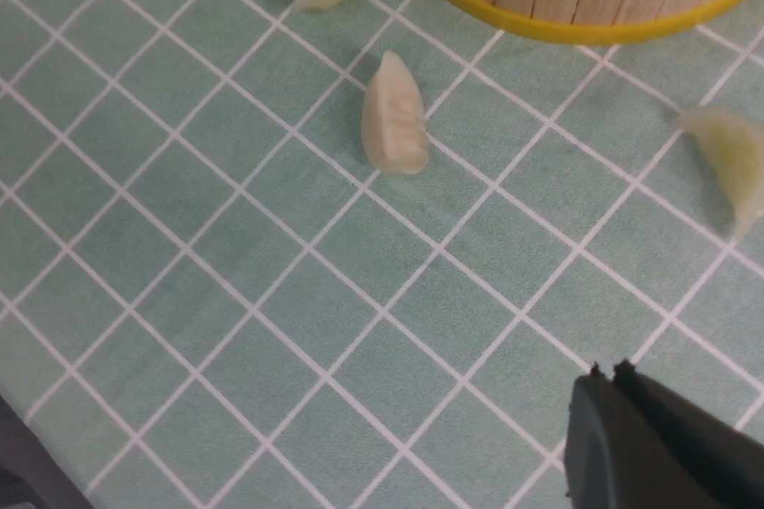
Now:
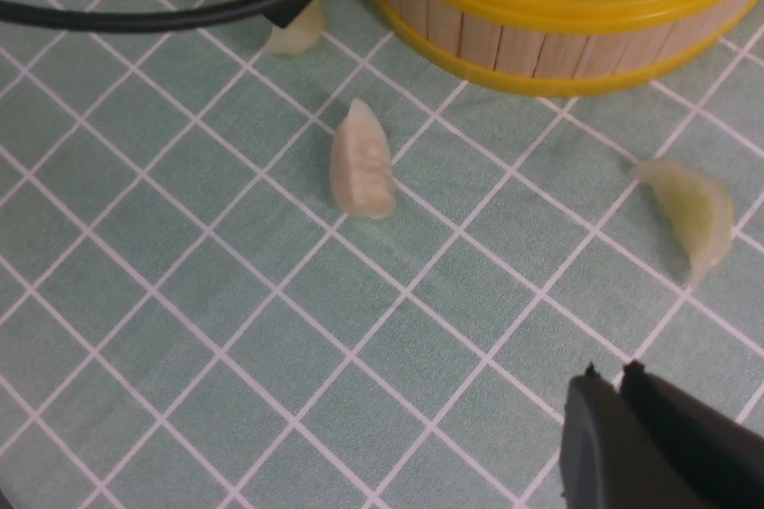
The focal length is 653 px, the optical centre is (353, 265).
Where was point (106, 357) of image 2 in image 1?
[141, 314]
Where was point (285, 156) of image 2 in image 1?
[316, 113]
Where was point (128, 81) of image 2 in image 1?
[158, 42]
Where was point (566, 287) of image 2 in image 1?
[605, 241]
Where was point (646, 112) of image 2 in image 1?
[689, 60]
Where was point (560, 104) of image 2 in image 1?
[601, 52]
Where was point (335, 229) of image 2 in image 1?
[367, 186]
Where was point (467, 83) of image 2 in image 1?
[502, 33]
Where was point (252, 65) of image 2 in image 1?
[281, 21]
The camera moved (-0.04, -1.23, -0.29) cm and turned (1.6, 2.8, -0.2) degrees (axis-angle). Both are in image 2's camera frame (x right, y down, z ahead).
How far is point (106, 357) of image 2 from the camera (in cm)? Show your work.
In image 1: (141, 314)
Lens distortion: small
Corrected for the turn = (141, 314) rotated by (-1.6, -2.8, 0.2) degrees = (104, 333)
Disparity in y = 333 − 357 = -24 px
Pixels from centre = 333 − 265 = 68 px
Depth = (focal length × move down − pixels from centre × move ahead) / disparity = (653 × (-1.23) − 68 × (-0.29)) / (-24) = (-803.19 − (-19.72)) / (-24) = -783.47 / (-24) = 32.6 cm
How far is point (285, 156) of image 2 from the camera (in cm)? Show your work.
In image 1: (316, 113)
Lens distortion: small
Corrected for the turn = (316, 113) rotated by (-1.6, -2.8, 0.2) degrees = (285, 131)
Disparity in y = 131 − 156 = -25 px
Pixels from centre = 131 − 265 = -134 px
Depth = (focal length × move down − pixels from centre × move ahead) / disparity = (653 × (-1.23) − (-134) × (-0.29)) / (-25) = (-803.19 − 38.86) / (-25) = -842.05 / (-25) = 33.7 cm
